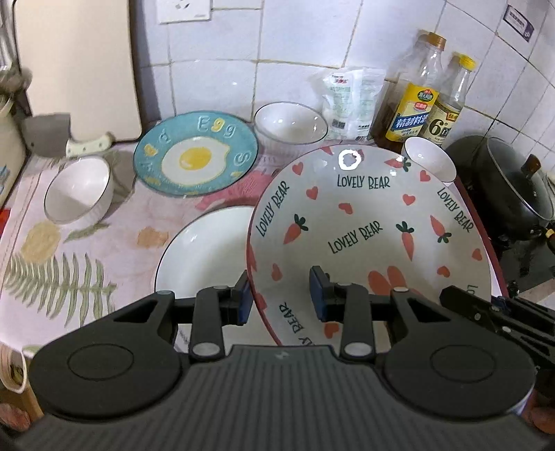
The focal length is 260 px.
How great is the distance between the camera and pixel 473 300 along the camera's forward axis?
0.136m

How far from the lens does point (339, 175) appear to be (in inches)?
8.03

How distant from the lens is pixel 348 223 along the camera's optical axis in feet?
0.634

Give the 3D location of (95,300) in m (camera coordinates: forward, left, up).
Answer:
(0.254, 0.234, -0.108)

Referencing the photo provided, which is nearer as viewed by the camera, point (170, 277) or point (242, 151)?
point (170, 277)

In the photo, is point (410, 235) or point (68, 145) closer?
point (410, 235)

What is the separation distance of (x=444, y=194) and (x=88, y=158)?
45.3cm

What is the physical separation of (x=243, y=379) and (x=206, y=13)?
431 millimetres

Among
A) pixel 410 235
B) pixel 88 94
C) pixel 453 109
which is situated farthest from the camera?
pixel 453 109

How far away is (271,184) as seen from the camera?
0.172 m

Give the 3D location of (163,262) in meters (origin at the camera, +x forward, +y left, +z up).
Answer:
(0.267, 0.131, -0.053)

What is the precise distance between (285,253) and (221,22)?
36.9 centimetres

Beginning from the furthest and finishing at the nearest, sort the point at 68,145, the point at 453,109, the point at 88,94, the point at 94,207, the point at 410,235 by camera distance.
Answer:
the point at 453,109 > the point at 68,145 > the point at 88,94 > the point at 94,207 > the point at 410,235

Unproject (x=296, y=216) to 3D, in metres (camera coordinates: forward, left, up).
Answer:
(0.182, -0.011, -0.001)

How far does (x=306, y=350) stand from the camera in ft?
0.202

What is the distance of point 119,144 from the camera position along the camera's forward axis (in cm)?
40.0

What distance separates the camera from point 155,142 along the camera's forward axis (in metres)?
0.393

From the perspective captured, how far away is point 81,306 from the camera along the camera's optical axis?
9.64 inches

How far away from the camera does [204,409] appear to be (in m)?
0.040

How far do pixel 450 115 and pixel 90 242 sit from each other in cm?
66.0

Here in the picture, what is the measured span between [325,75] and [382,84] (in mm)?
108

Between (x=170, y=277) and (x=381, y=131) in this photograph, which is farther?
(x=381, y=131)

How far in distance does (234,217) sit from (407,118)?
0.359m
